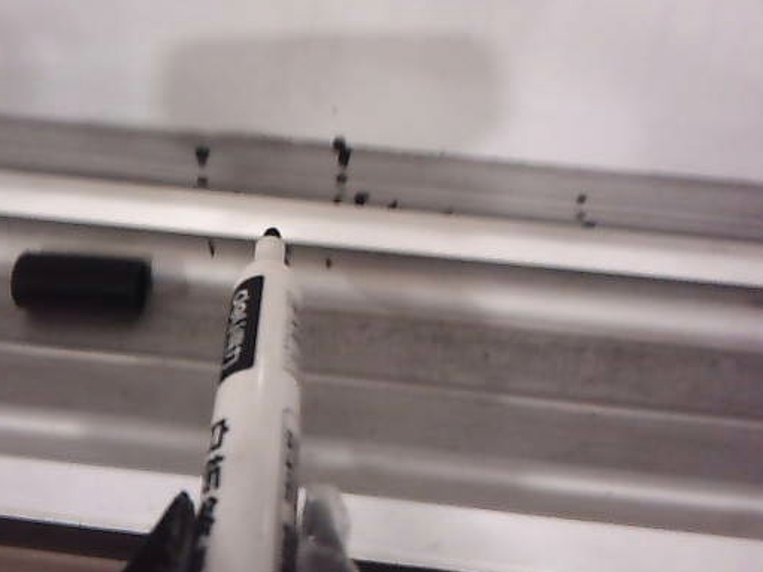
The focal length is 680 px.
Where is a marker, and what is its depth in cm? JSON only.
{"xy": [250, 380], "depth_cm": 11.5}
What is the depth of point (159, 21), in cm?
15.6
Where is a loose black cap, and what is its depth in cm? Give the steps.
Pixel: (81, 281)
Endpoints: (10, 280), (149, 286)
Size in the image = sqrt((149 - 10)^2 + (286 - 280)^2) = 139 px
Real size ≈ 3.6 cm
Distance from the camera = focal length * real size / size in the image = 680 * 3.6 / 139 = 17.6 cm
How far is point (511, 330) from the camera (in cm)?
17.9
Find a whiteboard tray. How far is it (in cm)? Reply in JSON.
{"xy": [533, 350], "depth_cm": 17.4}
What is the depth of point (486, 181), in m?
0.175
